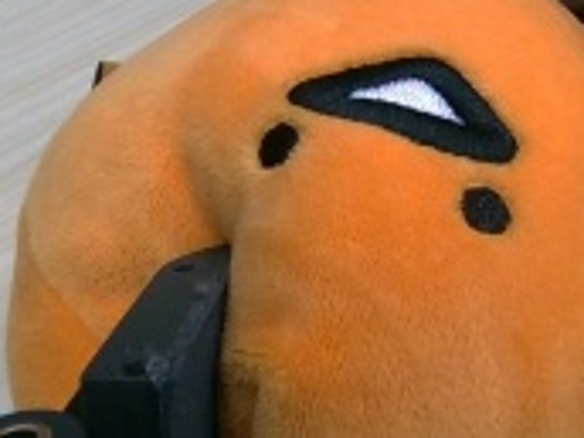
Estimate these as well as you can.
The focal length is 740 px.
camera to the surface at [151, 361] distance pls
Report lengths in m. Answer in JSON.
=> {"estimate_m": 0.07}
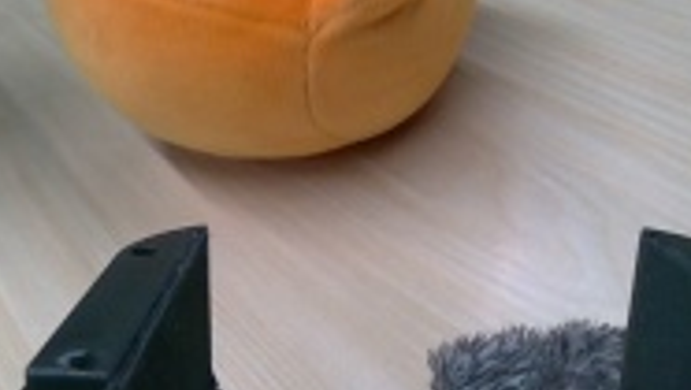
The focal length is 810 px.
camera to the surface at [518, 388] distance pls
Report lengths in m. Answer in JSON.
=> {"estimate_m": 0.18}
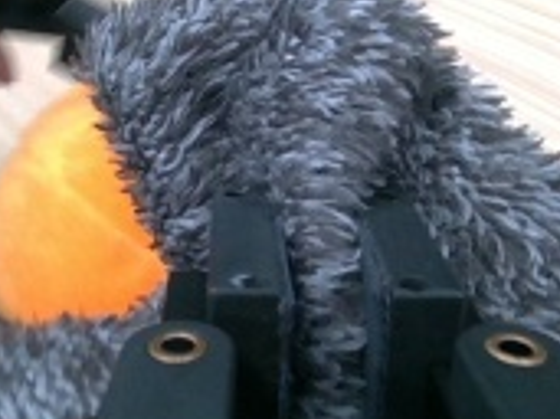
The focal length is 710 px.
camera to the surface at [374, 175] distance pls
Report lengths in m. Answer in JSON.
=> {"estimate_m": 0.09}
